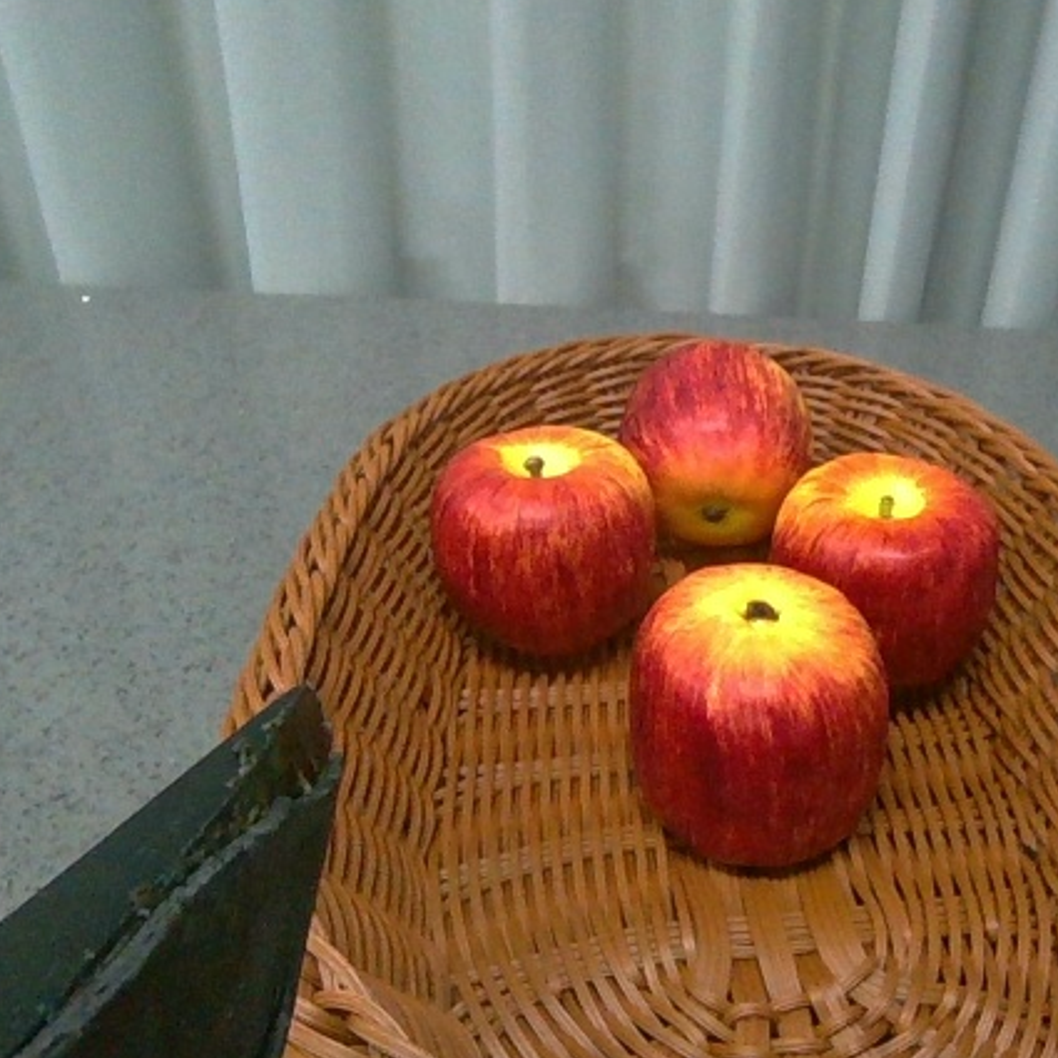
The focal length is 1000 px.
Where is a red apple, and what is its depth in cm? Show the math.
Location: (894, 529)
Endpoints: (823, 466), (977, 636)
Span in pixels = sqrt((977 - 823)^2 + (636 - 466)^2) = 229 px
Real span ≈ 6.7 cm
Depth = focal length * real span / span in pixels = 1000 * 6.7 / 229 = 29.3 cm
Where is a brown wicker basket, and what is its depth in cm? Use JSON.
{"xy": [514, 924], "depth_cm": 23.9}
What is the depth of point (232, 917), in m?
0.08
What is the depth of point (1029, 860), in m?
0.26
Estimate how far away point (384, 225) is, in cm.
66.5
